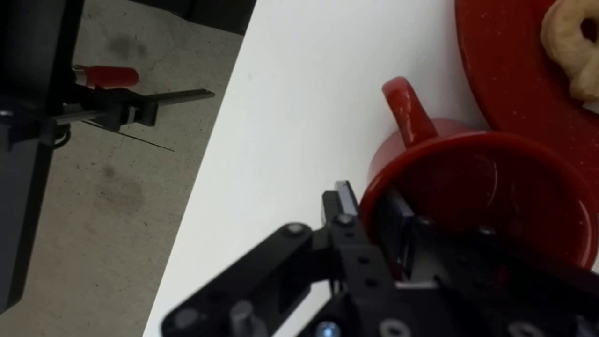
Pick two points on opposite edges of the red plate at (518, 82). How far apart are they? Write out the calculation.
Real size: about 4.7 cm
Edge pixels: (484, 114), (568, 81)
Size in the image = sqrt((568 - 484)^2 + (114 - 81)^2) = 90 px
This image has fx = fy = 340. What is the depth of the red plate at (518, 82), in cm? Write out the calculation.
Distance from the camera = focal length * real size / size in the image = 340 * 4.7 / 90 = 17.8 cm
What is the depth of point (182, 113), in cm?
137.1
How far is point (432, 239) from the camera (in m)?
0.115
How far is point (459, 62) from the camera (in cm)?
20.5
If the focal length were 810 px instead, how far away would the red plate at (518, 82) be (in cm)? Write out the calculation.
Distance from the camera = focal length * real size / size in the image = 810 * 4.7 / 90 = 42.3 cm
